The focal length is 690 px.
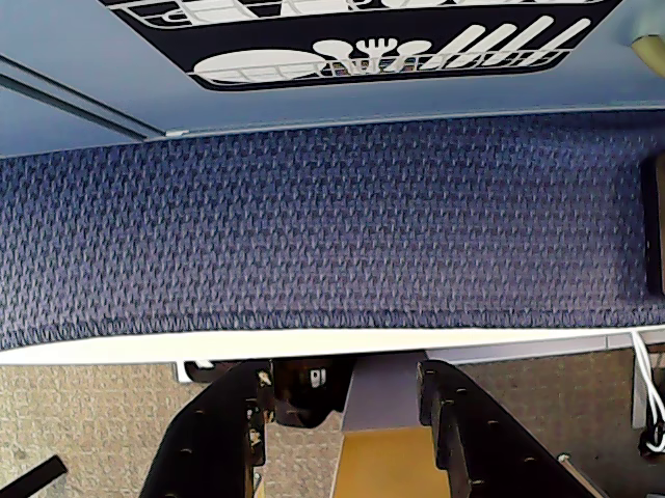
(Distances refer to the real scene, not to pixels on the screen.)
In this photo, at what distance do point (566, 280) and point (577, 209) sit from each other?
0.127 ft

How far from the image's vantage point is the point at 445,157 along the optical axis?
1.159ft

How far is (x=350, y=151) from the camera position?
35.1cm

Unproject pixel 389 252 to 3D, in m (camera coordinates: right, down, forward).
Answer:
(0.017, 0.004, 0.356)

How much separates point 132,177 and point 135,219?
0.022 m

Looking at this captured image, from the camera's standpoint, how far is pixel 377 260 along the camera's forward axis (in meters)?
0.356

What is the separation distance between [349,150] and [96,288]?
151 millimetres

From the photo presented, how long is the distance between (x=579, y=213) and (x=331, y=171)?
0.436 feet

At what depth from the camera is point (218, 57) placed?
24.0 centimetres

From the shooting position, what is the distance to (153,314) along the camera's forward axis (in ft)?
1.160

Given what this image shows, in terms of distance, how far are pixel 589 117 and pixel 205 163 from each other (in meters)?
0.202

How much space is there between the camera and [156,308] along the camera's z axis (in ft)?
1.160

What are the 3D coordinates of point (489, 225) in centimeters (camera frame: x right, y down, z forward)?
(7.0, -1.1, 35.7)

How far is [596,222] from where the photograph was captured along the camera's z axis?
35.9 centimetres

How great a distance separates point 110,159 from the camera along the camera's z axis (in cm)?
34.6

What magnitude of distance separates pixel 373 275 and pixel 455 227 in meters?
0.050

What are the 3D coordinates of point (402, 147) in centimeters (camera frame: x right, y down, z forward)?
(2.4, -5.1, 35.2)

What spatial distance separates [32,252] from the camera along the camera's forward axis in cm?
34.9
